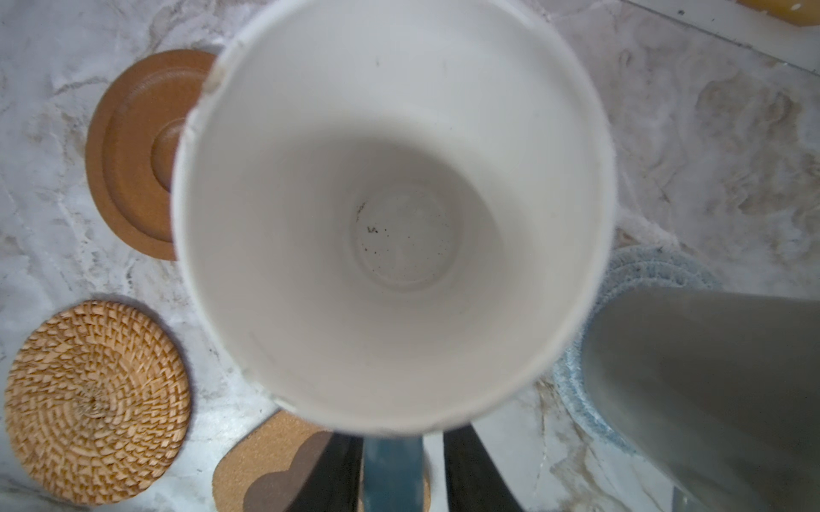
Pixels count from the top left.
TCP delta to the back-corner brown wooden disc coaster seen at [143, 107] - Left by 147 mm / up by 84 mm / forward by 114 mm.
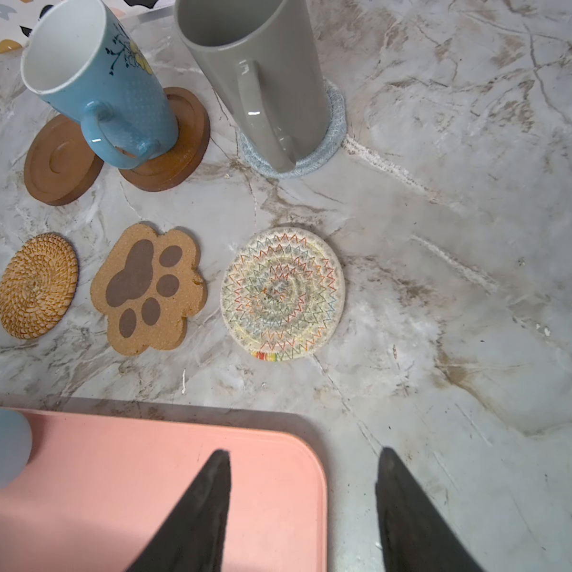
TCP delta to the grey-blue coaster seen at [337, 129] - Right by 27 mm / up by 74 mm / forward by 245 mm.
